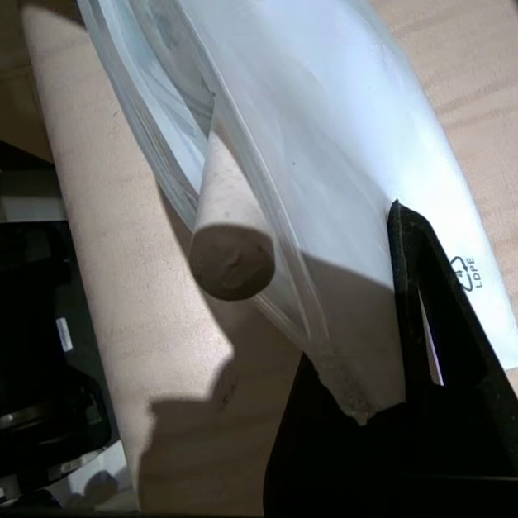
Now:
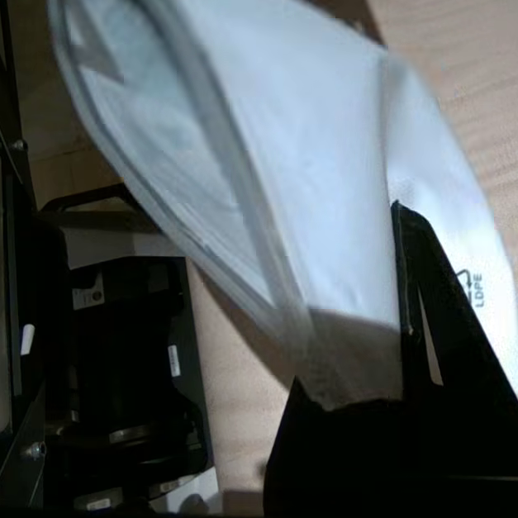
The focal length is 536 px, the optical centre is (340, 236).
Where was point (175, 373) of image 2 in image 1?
[67, 348]
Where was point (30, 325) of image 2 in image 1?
out of view
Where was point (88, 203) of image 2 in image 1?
out of view
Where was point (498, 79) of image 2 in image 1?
[413, 20]
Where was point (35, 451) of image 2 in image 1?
out of view
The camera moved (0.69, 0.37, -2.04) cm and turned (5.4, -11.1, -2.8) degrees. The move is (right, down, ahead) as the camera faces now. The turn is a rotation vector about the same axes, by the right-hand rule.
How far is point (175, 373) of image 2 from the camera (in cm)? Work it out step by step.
Same point in image 1: (67, 348)
Lens distortion: small
With the camera's turn undone = (67, 348) rotated by (-5.4, 11.1, 2.8) degrees = (177, 381)
Shift in y = 381 - 373 = 8 px, too small to triangulate
Depth by eye ≈ 71.5 cm
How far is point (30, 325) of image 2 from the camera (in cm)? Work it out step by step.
Same point in image 1: out of view, so can't triangulate
Depth by eye ≈ 33.8 cm
